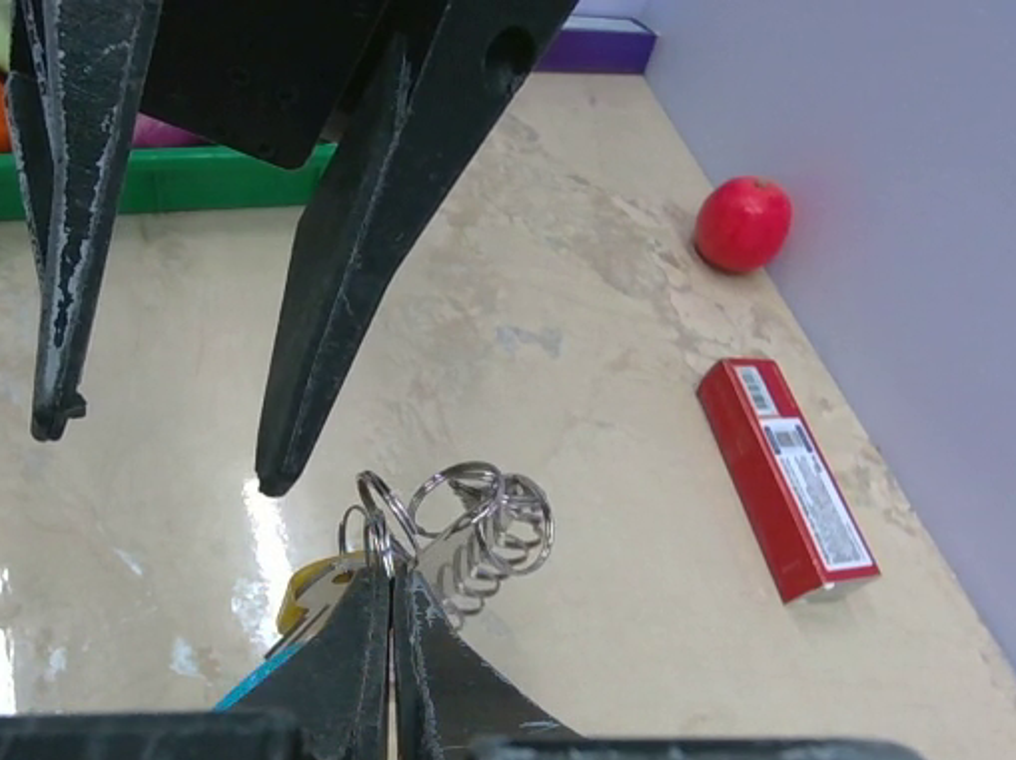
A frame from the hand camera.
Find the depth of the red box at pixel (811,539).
approx. 52.7 centimeters
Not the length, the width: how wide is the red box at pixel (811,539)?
approx. 6.1 centimeters
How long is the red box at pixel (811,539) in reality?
approx. 18.7 centimeters
